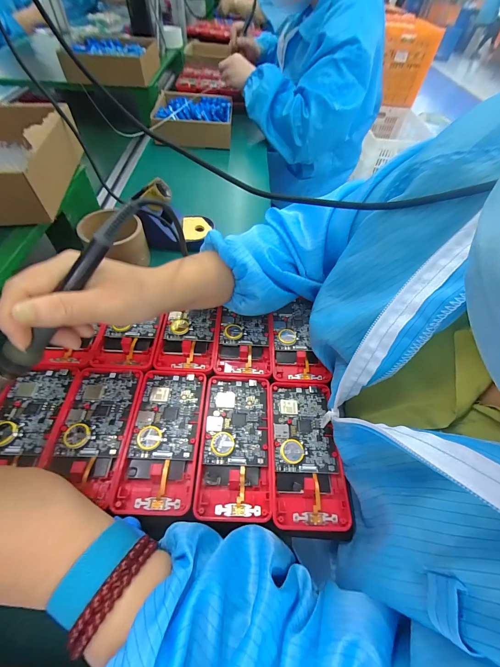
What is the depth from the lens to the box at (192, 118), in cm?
74.9
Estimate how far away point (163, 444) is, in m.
0.242
